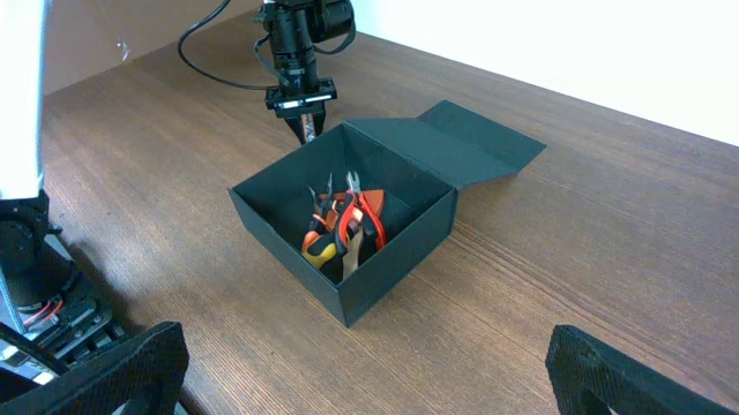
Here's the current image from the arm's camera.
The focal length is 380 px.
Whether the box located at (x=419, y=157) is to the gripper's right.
Yes
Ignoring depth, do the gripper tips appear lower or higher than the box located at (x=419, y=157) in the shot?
Lower
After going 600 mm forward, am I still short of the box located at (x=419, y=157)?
No
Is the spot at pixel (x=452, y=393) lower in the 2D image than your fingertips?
Yes
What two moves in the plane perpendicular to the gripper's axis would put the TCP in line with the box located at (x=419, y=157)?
Right: 64 mm and down: 68 mm
